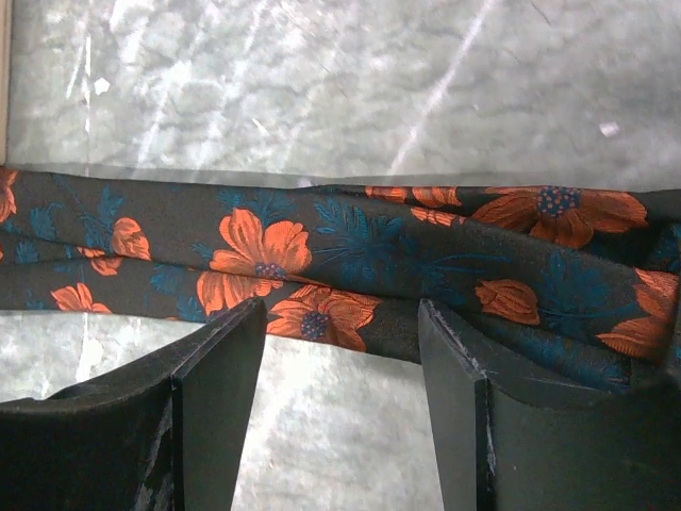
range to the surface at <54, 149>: 224 millimetres
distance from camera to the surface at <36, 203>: 214 millimetres
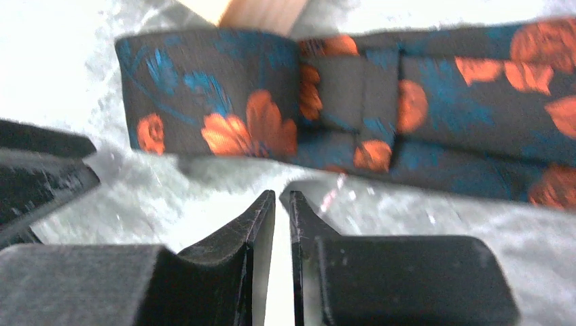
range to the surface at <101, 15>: 207 millimetres
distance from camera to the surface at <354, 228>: 143 millimetres
